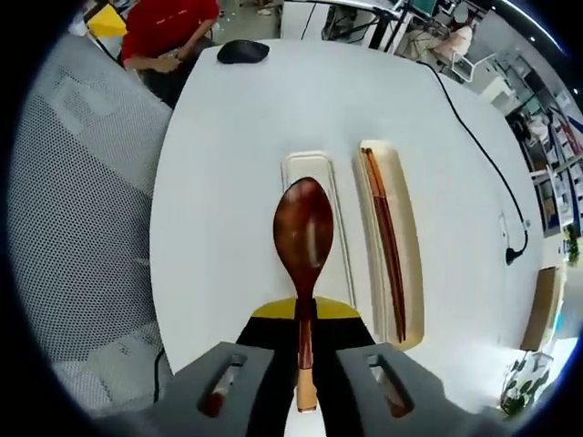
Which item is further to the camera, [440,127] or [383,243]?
[440,127]

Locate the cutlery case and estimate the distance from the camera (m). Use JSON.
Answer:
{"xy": [414, 273], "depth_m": 0.174}

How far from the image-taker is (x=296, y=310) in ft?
0.288

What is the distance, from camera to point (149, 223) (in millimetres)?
197

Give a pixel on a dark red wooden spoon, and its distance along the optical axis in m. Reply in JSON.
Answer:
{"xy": [302, 228], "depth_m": 0.120}

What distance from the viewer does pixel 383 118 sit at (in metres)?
0.248

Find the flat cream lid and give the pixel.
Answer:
(336, 248)

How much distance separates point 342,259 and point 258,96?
9.55 inches

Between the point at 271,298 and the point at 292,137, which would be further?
the point at 292,137

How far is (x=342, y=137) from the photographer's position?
0.228m

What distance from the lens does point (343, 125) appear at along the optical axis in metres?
0.234

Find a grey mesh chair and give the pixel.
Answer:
[83,228]

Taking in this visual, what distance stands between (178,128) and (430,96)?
482 mm

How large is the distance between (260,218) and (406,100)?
328 millimetres

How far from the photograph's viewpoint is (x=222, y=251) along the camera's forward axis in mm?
178

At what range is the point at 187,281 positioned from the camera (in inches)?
6.48

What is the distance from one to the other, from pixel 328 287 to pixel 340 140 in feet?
0.563

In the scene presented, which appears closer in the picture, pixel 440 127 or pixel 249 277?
pixel 249 277

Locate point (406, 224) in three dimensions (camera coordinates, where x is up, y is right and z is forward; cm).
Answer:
(-1.2, 11.5, 18.9)

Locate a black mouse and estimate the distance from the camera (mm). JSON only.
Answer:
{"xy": [242, 53], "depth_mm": 246}

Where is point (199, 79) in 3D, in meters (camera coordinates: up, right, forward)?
(0.234, -0.178, 0.243)

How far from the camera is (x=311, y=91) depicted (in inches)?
9.74
